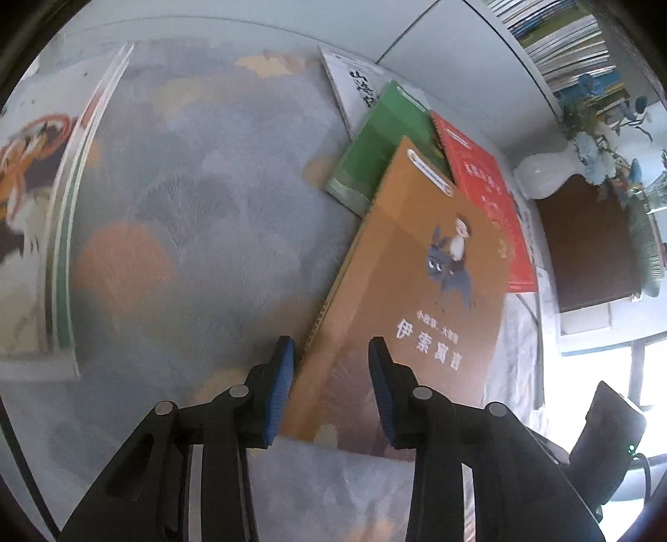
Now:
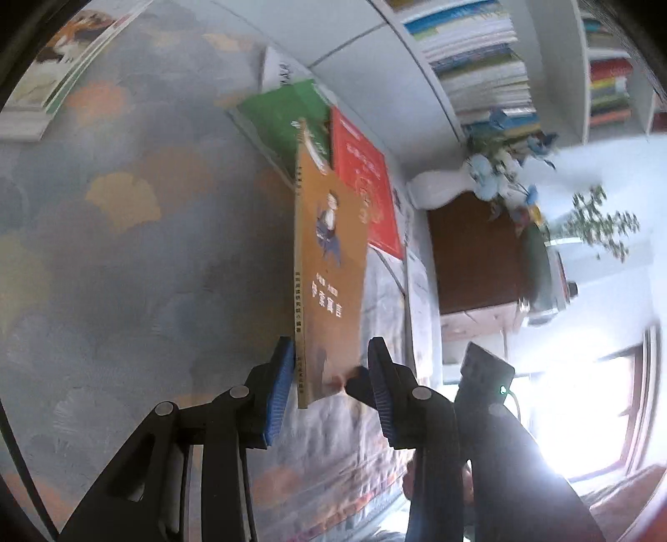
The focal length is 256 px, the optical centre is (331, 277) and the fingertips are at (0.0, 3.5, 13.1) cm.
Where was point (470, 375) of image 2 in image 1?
[598, 424]
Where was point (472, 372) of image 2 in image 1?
[600, 421]
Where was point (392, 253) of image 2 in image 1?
[530, 288]
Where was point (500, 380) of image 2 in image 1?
[629, 437]
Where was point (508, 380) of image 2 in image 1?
[637, 436]
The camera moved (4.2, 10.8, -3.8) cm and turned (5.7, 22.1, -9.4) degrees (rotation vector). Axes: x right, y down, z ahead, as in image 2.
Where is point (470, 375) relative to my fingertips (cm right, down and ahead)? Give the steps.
Same point in image 1: (598, 424)
Lens distortion: too large to triangulate
Depth by eye ≈ 21.4 cm
Right of the camera ≈ 13.8 cm
Down from the camera ≈ 9.7 cm
Offset = (right, down, depth) - fingertips = (13.8, 9.7, 21.4) - (0.0, 3.5, 13.1) = (13.8, 6.2, 8.3) cm
Would the fingertips close on that exact spot? no
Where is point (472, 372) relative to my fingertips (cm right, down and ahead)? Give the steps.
Same point in image 1: (600, 421)
Lens distortion: too large to triangulate
Depth by eye ≈ 21.1 cm
Right of the camera ≈ 13.8 cm
Down from the camera ≈ 9.3 cm
Offset = (right, down, depth) - fingertips = (13.8, 9.3, 21.1) - (0.0, 3.5, 13.1) = (13.8, 5.8, 8.0) cm
Would the fingertips close on that exact spot? no
